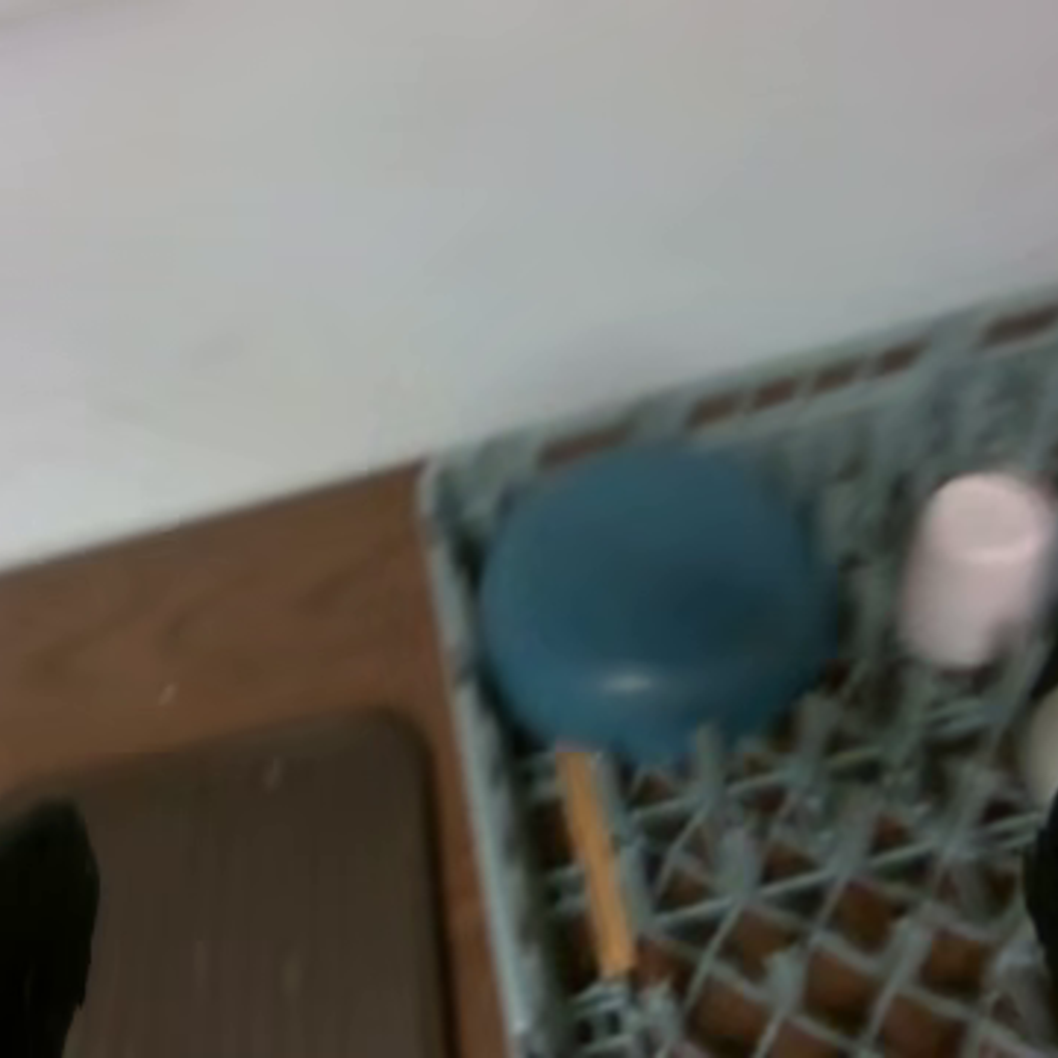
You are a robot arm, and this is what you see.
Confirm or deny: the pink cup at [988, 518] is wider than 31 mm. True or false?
true
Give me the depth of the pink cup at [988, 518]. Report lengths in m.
about 0.469 m
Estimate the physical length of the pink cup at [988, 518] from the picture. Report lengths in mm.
about 107 mm
